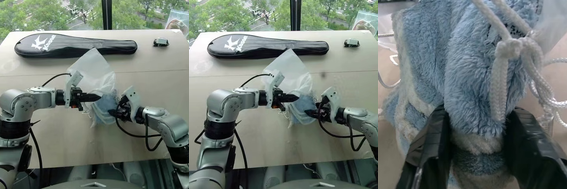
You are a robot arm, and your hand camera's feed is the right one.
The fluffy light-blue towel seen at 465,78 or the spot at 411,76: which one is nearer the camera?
The fluffy light-blue towel seen at 465,78.

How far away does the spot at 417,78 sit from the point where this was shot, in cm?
9.0 cm.

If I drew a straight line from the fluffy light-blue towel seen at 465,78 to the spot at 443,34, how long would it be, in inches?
1.4 in.

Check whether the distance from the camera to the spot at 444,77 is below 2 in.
No.

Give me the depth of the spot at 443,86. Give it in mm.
84 mm.

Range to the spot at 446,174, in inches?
2.5 in.

